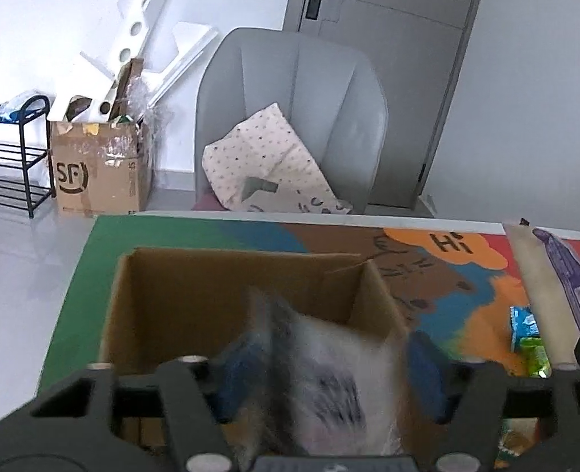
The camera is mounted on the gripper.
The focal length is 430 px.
The point at (524,6) is at a depth of 1.33 m.
The point at (470,210) is at a depth of 1.72 m.
The point at (175,12) is at a depth of 1.56 m.
The point at (428,81) is at a depth of 1.87 m.
The point at (251,220) is at a depth of 0.49 m.
